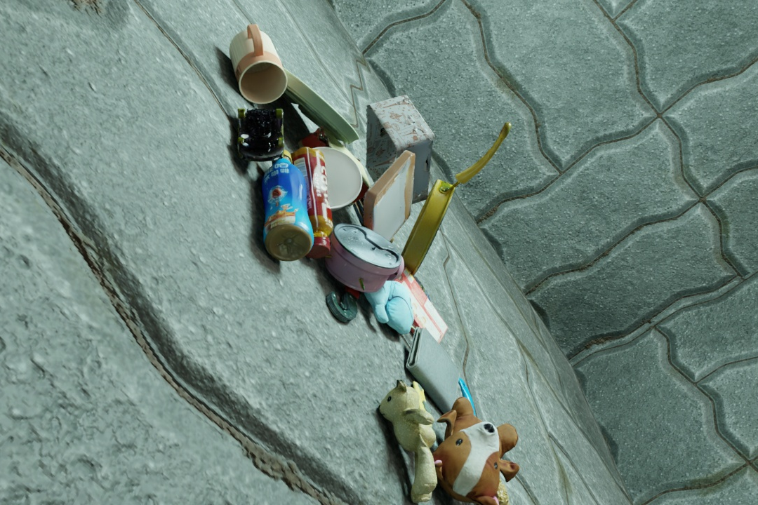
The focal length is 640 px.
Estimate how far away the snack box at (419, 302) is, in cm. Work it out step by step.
Edges: (400, 278), (441, 340)
Actual span ≈ 14.3 cm
Apparent span = sqrt((441 - 400)^2 + (340 - 278)^2) = 74 px
Depth = focal length * actual span / apparent span = 640 * 14.3 / 74 = 123.7 cm
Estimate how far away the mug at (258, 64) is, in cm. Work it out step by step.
Edges: (241, 31), (270, 103)
Actual span ≈ 13.2 cm
Apparent span = sqrt((270 - 241)^2 + (103 - 31)^2) = 78 px
Depth = focal length * actual span / apparent span = 640 * 13.2 / 78 = 108.3 cm
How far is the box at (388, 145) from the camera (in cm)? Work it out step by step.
Edges: (412, 103), (412, 202)
Actual span ≈ 17.8 cm
Apparent span = 202 - 103 = 99 px
Depth = focal length * actual span / apparent span = 640 * 17.8 / 99 = 115.1 cm
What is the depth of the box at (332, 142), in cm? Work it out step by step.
Edges: (311, 132), (367, 190)
Actual span ≈ 15.7 cm
Apparent span = sqrt((367 - 311)^2 + (190 - 132)^2) = 81 px
Depth = focal length * actual span / apparent span = 640 * 15.7 / 81 = 124.0 cm
